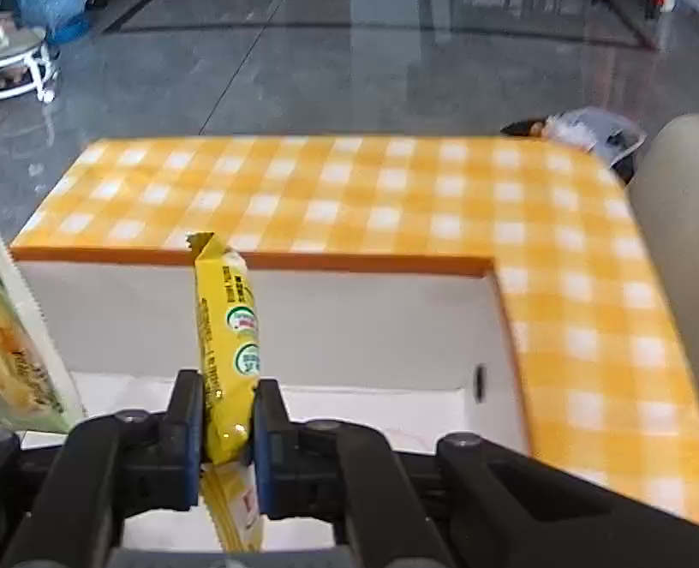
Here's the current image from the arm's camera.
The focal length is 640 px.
Is the flat yellow snack packet near column 228, row 340 less than 3 inches out from the lens?
Answer: Nope.
Is the separation between the surface at column 486, row 204 and the camera under 40 inches?
Answer: Yep.
The surface at column 259, row 411 — depth (inches)? Round it.
Answer: Approx. 5 inches.
Could you work out the distance between the surface at column 599, row 249 and the flat yellow snack packet near column 228, row 340 (inches)? Round it.
Answer: Approx. 19 inches.
